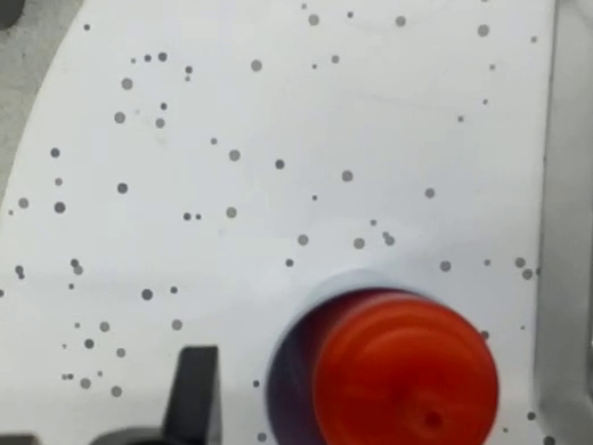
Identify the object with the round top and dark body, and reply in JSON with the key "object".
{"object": "bottle with a red cap"}
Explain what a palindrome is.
A palindrome is a word or phrase that reads the same forwards and backwards, such as "level".
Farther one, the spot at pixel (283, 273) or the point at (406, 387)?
spot at pixel (283, 273)
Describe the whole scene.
The camera looks down on a white surface covered in grey speckles, with a curved edge on the left. An upright item with a round red top and a dark body stands on it, and a grey, metallic-looking strip runs along the right side. Black parts, probably of the gripper, poke in at the lower left.
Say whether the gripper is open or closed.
Too little of the gripper is visible to tell whether it is open or closed.
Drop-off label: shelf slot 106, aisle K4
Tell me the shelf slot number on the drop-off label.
Slot 106
